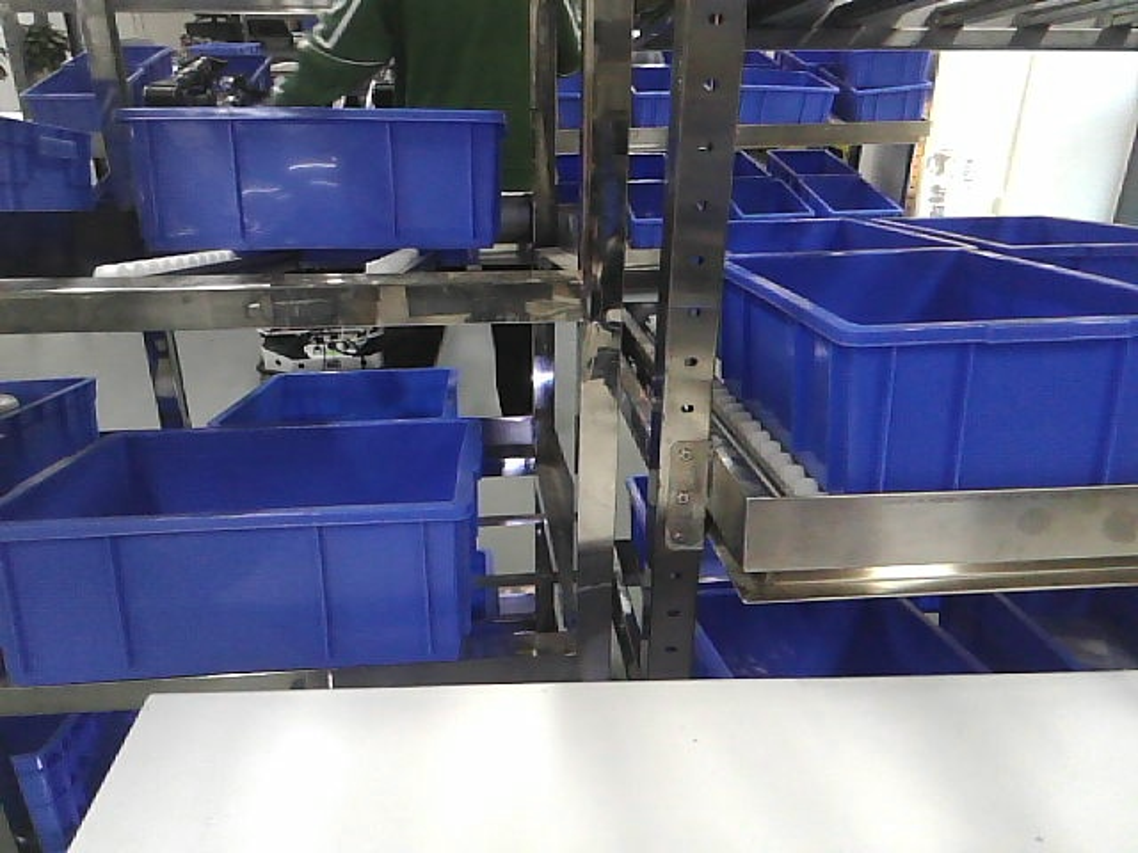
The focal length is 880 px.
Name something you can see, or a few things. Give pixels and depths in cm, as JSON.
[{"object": "upper blue plastic bin", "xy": [205, 178], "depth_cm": 111.4}, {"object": "stainless steel shelf rack", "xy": [777, 541], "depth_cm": 75.8}, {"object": "right blue plastic bin", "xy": [911, 368], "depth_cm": 74.1}, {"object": "large blue plastic bin", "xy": [256, 546], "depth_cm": 85.0}]
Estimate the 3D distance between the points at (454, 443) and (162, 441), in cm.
38.0
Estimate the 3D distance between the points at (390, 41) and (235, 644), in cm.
192.4
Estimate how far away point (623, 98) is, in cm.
70.0
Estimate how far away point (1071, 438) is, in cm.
76.9
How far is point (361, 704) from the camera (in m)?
0.77
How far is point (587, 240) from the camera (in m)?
0.75
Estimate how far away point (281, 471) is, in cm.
116.5
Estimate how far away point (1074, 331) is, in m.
0.72
